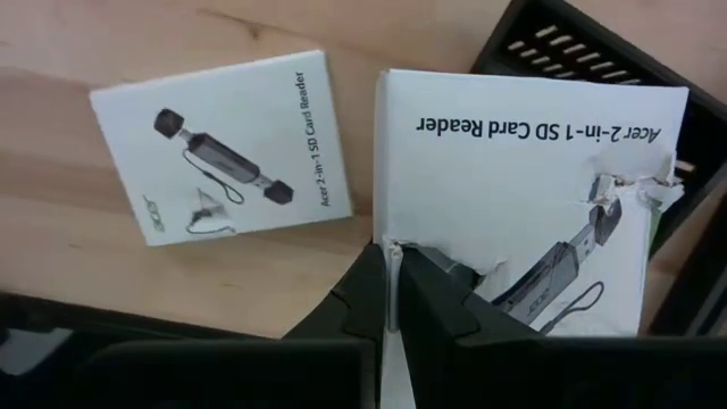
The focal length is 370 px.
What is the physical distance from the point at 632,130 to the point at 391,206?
7.0 centimetres

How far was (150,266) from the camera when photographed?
8.60 inches

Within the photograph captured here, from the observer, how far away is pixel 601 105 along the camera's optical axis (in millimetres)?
99

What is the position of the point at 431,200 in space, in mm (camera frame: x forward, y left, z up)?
(100, -19, 1)

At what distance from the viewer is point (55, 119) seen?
19.0 cm

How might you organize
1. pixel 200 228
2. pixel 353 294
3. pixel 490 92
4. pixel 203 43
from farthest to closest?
pixel 200 228, pixel 203 43, pixel 490 92, pixel 353 294

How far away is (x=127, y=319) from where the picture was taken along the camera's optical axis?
227 mm

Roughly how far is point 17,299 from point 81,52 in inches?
6.16

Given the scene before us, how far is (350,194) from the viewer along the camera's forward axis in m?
0.193

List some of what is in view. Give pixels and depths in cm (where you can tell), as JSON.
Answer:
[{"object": "black mesh basket", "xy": [591, 46]}, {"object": "torn white card-reader packet", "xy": [511, 170], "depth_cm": 10.1}]

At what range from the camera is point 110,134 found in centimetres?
18.5

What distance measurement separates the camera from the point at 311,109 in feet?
0.582

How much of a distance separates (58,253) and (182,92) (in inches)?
5.17

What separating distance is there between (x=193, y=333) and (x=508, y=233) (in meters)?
0.203

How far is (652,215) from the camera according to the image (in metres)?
0.109

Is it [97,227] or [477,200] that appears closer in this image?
[477,200]

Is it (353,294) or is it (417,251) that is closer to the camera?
(353,294)

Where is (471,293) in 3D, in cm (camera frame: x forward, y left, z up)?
(7.5, -2.2, -1.8)
